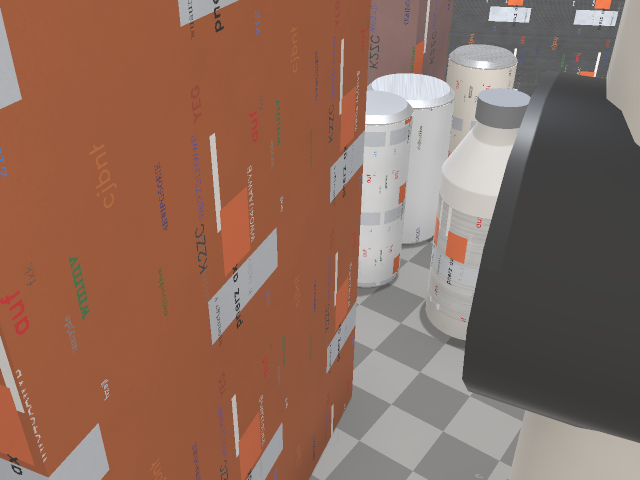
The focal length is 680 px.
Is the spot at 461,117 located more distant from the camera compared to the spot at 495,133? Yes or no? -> yes
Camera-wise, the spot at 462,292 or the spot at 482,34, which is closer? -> the spot at 462,292
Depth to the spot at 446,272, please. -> around 433 mm
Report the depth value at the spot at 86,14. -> around 130 mm
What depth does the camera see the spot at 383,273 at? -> around 488 mm
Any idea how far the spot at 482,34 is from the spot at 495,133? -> around 2444 mm
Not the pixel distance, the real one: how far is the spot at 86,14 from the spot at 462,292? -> around 339 mm
